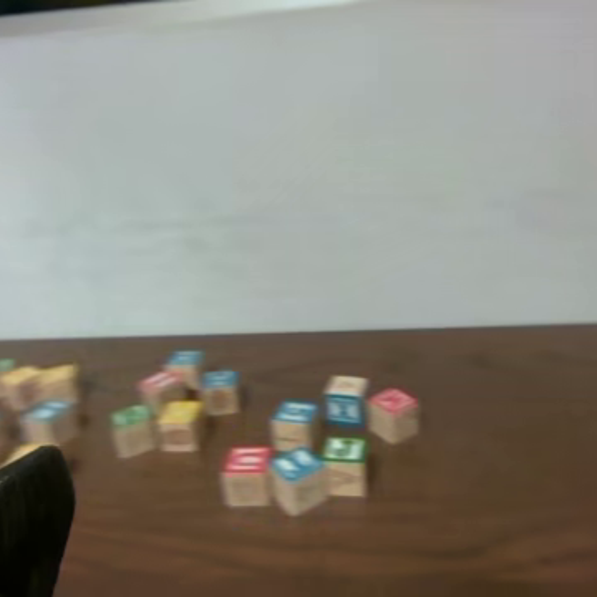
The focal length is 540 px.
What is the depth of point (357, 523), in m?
0.364
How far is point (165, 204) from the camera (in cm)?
61.3
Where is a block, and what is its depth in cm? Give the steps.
Position in the image: (299, 475)
Edges: (296, 450), (303, 513)
Size in the image = √((303 - 296)² + (513 - 450)²) = 63 px
Real size ≈ 4.3 cm
Distance = focal length × real size / size in the image = 540 × 4.3 / 63 = 36.9 cm
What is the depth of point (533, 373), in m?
0.528
